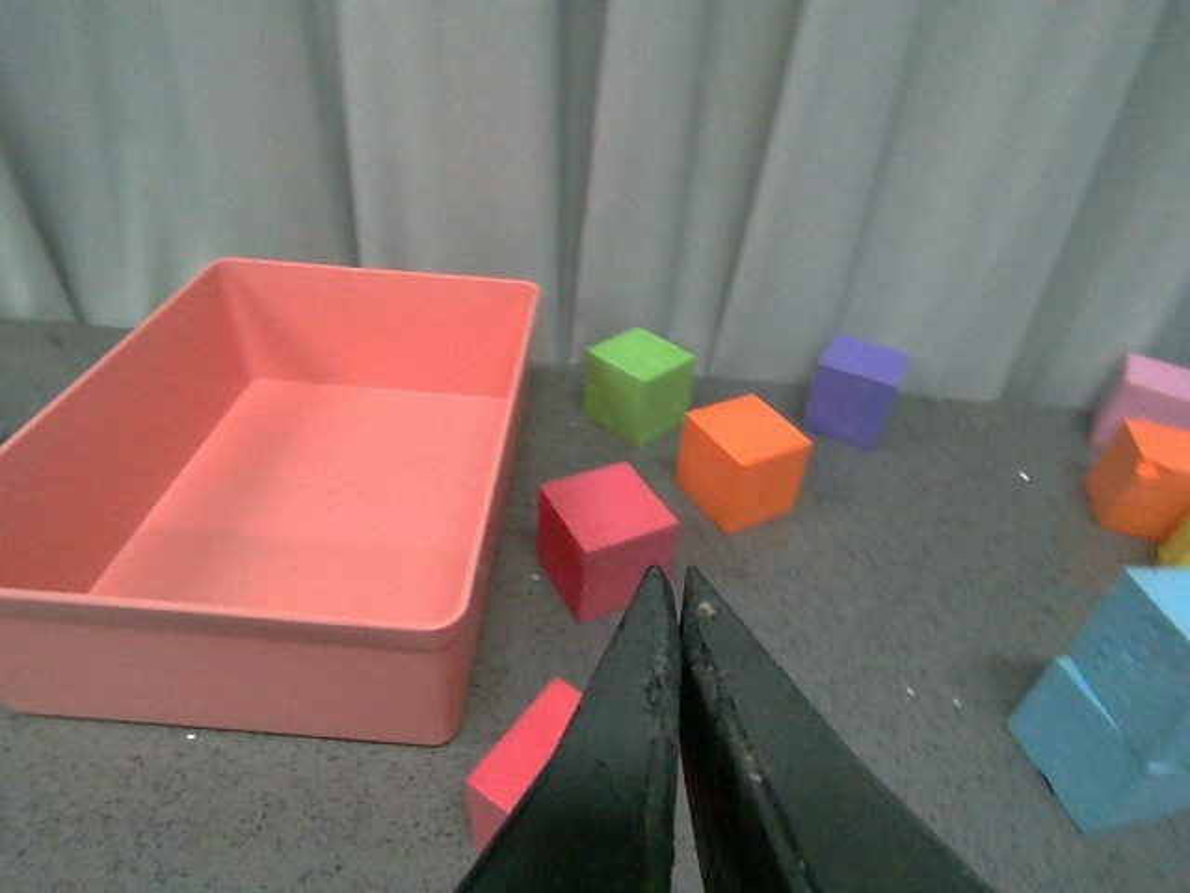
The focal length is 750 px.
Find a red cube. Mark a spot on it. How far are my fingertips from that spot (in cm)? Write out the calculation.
Where the fingertips would meet: pixel (669, 592), depth ≈ 10.2 cm
Red cube: pixel (519, 767), depth ≈ 29.1 cm
Forward = object depth − fingertip depth = 29.1 − 10.2 = 18.9 cm
Right of the fingertips ≈ -3.9 cm
Down from the fingertips ≈ 10.3 cm
Straight-line distance = √(forward² + right² + down²) = √(18.9² + (-3.9)² + 10.3²) = 21.9 cm
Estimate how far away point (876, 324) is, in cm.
63.7
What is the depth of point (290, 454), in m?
0.529
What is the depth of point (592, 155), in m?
0.547
